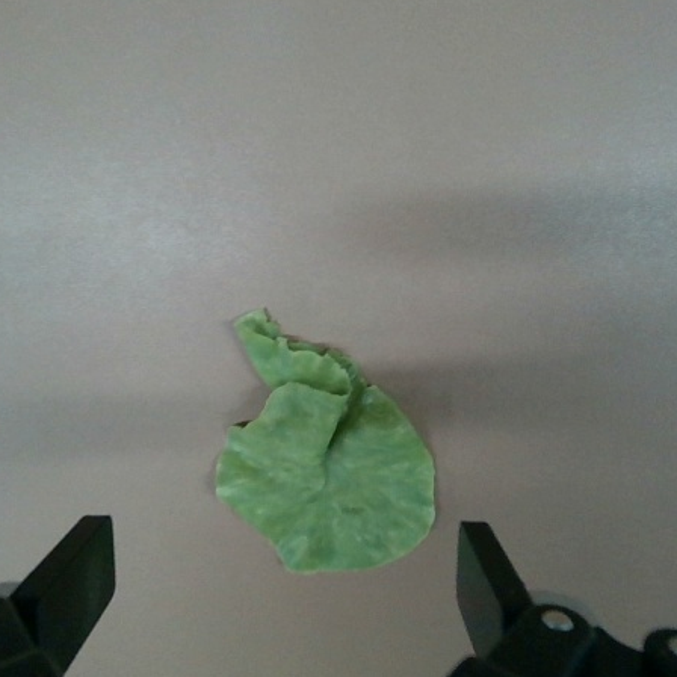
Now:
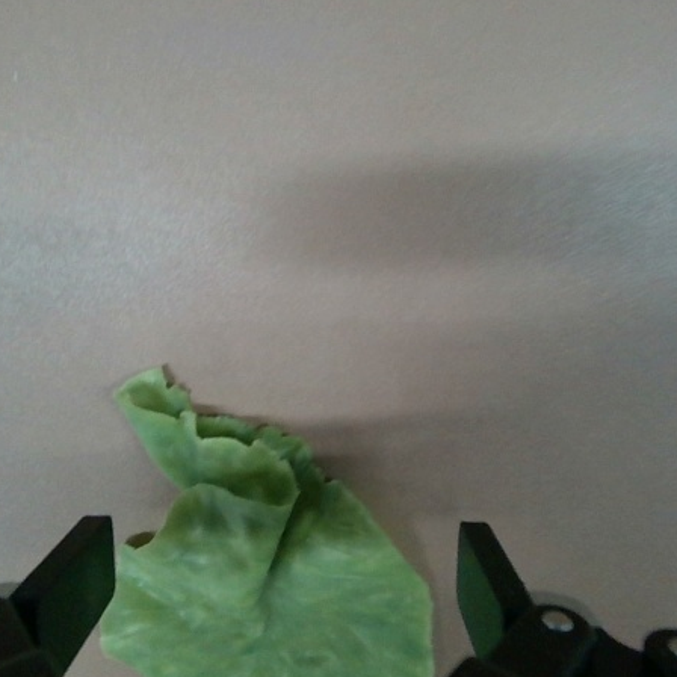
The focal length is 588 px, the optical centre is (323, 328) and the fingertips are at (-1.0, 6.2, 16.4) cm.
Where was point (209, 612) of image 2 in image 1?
[288, 473]
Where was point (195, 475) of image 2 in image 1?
[285, 376]
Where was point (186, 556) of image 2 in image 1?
[278, 430]
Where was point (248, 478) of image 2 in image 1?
[320, 379]
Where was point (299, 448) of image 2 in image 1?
[352, 364]
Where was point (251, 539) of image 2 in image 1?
[321, 418]
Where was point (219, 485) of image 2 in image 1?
[302, 383]
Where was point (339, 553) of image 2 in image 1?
[375, 430]
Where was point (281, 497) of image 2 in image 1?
[341, 392]
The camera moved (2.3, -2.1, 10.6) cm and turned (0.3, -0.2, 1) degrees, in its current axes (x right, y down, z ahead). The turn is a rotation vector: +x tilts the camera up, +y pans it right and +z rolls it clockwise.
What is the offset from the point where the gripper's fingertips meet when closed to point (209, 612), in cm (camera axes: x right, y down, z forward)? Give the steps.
Same point in image 1: (288, 473)
Lens distortion: small
With the camera's turn undone = (288, 473) rotated by (-0.3, 0.2, -1) degrees = (293, 477)
Shift in y = 477 - 612 = -135 px
Pixels from centre = 477 - 328 = 149 px
Depth = (focal length * move down - pixels from centre * move ahead) / shift = (588 * (-2.1) - 149 * 10.6) / (-135) = (-1234.8 - 1579.4) / (-135) = -2814.2 / (-135) = 20.8 cm
Right of the camera ≈ -4.1 cm
Down from the camera ≈ 10.2 cm
Offset = (right, down, depth) - fingertips = (-4.1, 10.2, 20.8) - (-1.0, 6.2, 16.4) = (-3.1, 4.0, 4.4) cm
Would the fingertips close on that exact spot? no
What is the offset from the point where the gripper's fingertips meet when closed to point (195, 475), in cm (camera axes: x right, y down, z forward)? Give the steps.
Same point in image 1: (285, 376)
Lens distortion: small
With the camera's turn undone = (285, 376) rotated by (-0.3, 0.2, -1) degrees = (288, 380)
Shift in y = 380 - 475 = -95 px
Pixels from centre = 380 - 328 = 52 px
Depth = (focal length * move down - pixels from centre * move ahead) / shift = (588 * (-2.1) - 52 * 10.6) / (-95) = (-1234.8 - 551.2) / (-95) = -1786 / (-95) = 18.8 cm
Right of the camera = (x - centre x) * depth / focal length = (195 - 323) * 18.8 / 588 = -4.1 cm
Down from the camera = (y - centre y) * depth / focal length = (475 - 328) * 18.8 / 588 = 4.7 cm
Offset = (right, down, depth) - fingertips = (-4.1, 4.7, 18.8) - (-1.0, 6.2, 16.4) = (-3.1, -1.5, 2.4) cm
Would the fingertips close on that exact spot? no
